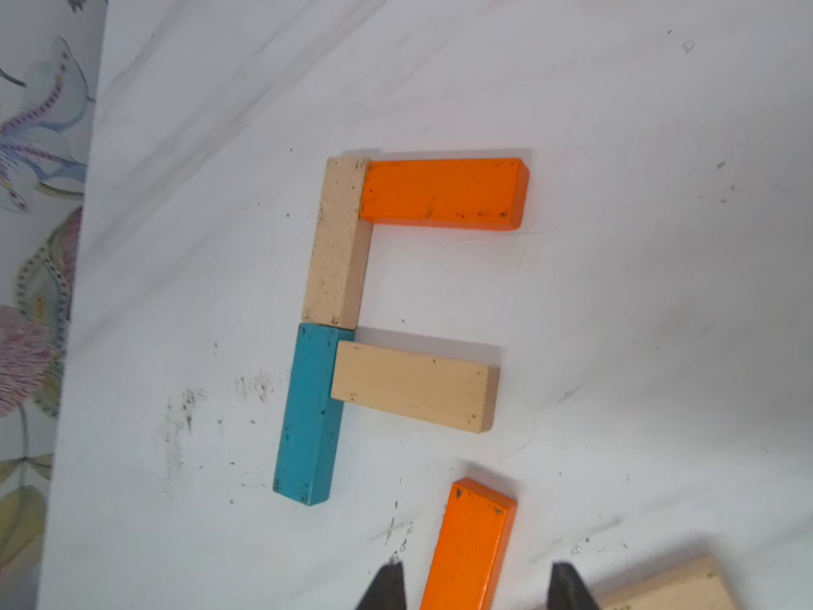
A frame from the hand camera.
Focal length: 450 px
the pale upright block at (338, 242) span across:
3.2 centimeters
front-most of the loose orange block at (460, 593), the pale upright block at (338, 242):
the loose orange block
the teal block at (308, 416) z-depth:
24.3 centimeters
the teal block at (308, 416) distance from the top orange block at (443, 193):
13.1 centimeters
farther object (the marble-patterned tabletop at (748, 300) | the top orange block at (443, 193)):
the top orange block
